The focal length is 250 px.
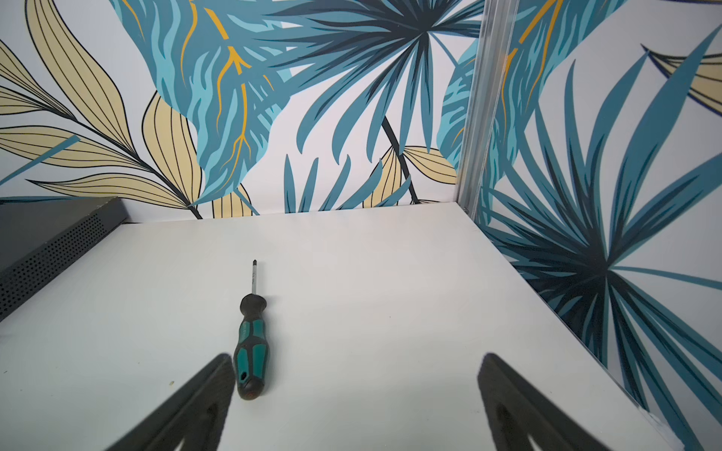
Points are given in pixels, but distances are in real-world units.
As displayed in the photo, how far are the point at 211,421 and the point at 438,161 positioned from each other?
1.630ft

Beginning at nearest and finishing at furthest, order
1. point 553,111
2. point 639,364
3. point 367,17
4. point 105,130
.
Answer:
1. point 639,364
2. point 553,111
3. point 367,17
4. point 105,130

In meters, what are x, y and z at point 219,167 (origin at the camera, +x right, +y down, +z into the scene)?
(-0.248, -0.093, 0.463)

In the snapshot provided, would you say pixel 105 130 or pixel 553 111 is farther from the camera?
pixel 105 130

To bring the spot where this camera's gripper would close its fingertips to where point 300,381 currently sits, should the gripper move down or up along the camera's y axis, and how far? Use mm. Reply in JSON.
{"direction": "down", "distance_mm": 80}

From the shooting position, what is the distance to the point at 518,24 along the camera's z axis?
0.364 m

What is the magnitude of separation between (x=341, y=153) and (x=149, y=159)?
0.336m

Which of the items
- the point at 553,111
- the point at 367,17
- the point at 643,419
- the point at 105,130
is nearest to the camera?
the point at 643,419

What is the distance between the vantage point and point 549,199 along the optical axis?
1.075ft

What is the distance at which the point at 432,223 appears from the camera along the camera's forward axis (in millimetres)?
433

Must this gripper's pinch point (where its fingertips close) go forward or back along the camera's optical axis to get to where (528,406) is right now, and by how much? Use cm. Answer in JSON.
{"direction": "back", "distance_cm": 2.5}

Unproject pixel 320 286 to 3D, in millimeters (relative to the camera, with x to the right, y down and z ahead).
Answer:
(-43, 76, 318)

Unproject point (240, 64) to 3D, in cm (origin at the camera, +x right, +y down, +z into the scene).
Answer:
(-18.0, -23.0, 39.8)

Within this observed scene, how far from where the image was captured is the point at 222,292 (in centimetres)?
31.7

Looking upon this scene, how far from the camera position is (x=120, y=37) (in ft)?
1.209

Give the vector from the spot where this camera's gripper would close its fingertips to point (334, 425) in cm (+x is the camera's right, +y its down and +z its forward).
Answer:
(-1.7, 9.5, 10.0)

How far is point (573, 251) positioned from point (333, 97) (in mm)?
395

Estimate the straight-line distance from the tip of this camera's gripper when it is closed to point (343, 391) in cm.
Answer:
14.7

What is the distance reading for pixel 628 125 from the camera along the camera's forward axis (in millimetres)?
232

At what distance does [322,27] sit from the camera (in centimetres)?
38.6

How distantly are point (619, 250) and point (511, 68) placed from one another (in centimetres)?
27.8

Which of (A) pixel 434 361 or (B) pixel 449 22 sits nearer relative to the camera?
(A) pixel 434 361

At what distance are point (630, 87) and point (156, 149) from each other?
2.065 feet

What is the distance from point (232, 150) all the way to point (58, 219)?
27.5 centimetres

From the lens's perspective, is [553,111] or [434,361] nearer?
[434,361]

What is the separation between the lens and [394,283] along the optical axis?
319 millimetres

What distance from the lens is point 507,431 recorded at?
0.265 ft
